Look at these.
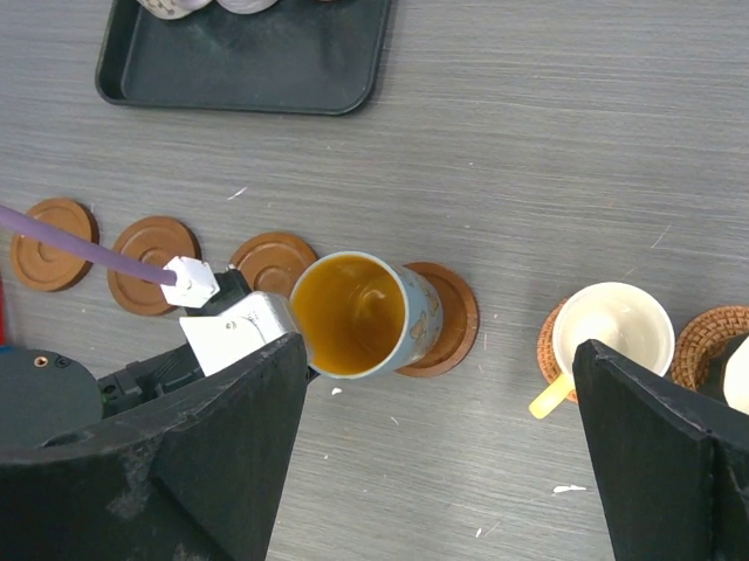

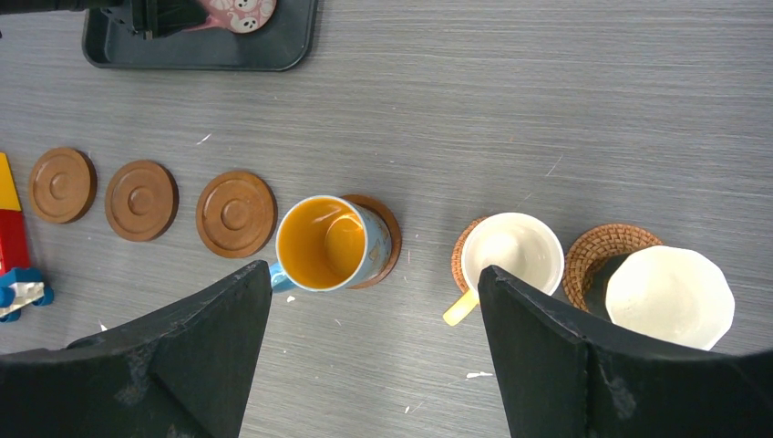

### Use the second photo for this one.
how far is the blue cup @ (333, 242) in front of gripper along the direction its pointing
191 mm

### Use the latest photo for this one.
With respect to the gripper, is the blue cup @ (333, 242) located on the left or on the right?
left

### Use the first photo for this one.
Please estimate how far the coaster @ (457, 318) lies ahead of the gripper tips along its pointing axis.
199 mm

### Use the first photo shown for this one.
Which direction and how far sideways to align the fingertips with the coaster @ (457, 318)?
11 mm right

